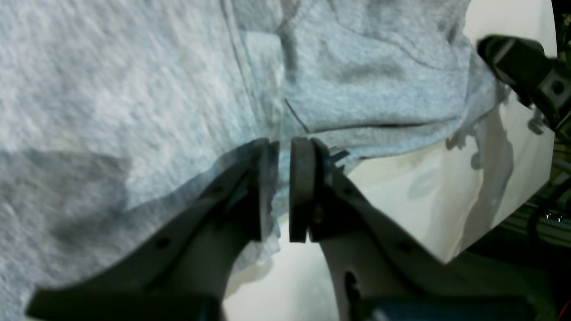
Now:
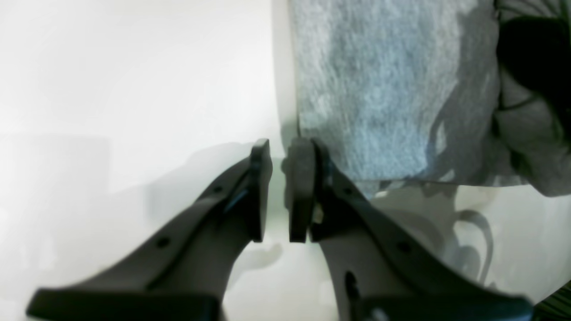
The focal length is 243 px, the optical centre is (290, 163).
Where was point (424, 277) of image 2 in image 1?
on the gripper
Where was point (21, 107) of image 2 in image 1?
out of view
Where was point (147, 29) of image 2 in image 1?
out of view
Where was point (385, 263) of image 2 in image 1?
on the gripper
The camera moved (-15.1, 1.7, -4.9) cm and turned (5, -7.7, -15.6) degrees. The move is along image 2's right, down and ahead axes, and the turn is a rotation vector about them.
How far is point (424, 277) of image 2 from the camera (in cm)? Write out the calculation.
Match in image 1: it moves with the camera, so can't triangulate
Depth ≈ 5.3 cm
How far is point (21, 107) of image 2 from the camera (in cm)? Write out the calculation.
Match in image 1: out of view, so can't triangulate
Depth ≈ 10.7 cm
